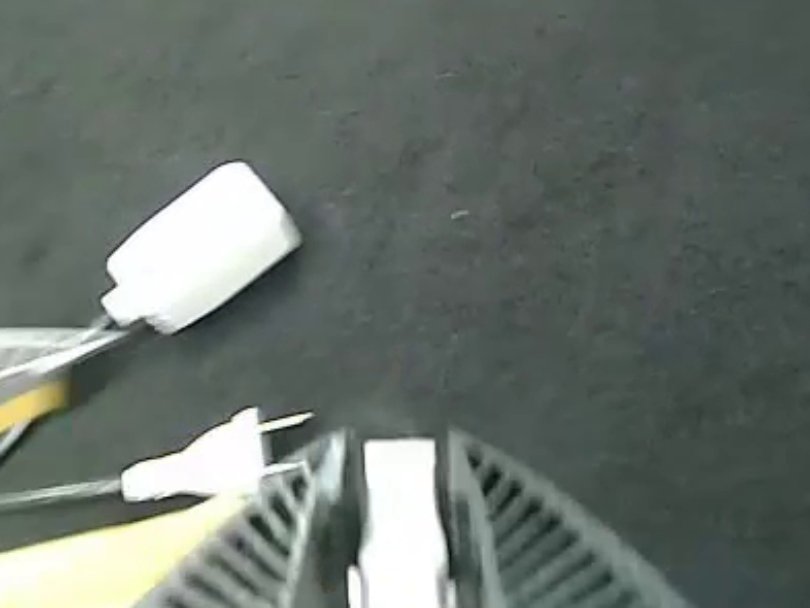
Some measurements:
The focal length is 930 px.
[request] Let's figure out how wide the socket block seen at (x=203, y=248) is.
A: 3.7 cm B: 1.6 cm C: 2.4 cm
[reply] A
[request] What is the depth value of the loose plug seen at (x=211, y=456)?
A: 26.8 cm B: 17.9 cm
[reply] A
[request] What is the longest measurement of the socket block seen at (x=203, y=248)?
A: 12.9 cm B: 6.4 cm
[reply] B
